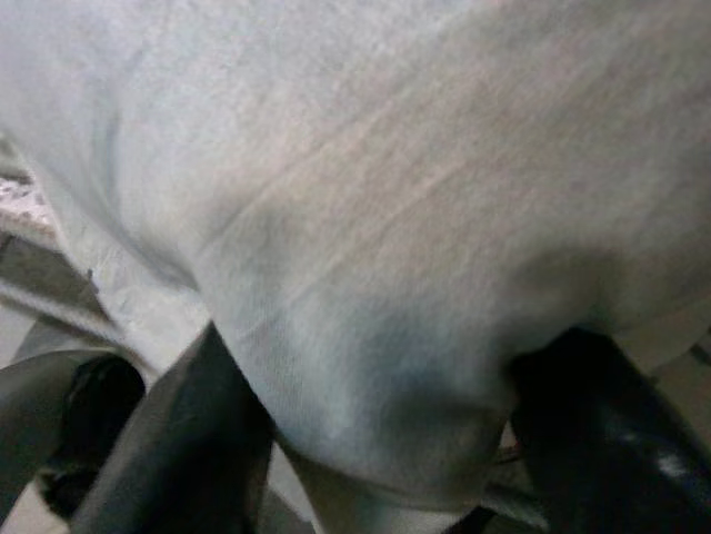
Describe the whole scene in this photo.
A large, pale greyish piece of fabric with soft creases fills most of the view. Two dark gripper fingers reach in from the bottom, one on each side, and the fabric bulges down between them. Small parts of a cluttered background show at the left edge and along the bottom.
please estimate depth for the point at <269, 385>
Tell me briefly.
I'd estimate 65 mm.
Work out how far the point at <336, 276> is from the camera's viewpoint. Tell me briefly.
The depth is 58 mm.
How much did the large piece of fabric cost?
Can't tell from the photo
How far is the spot at <367, 223> from where the picture was taken? Tell me briefly.
That's 56 mm.
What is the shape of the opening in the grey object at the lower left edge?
Rounded, roughly oval
Measure the point at <269, 385> to the spot at <367, 223>, straight line. Tell me briefly.
Close to 27 mm.
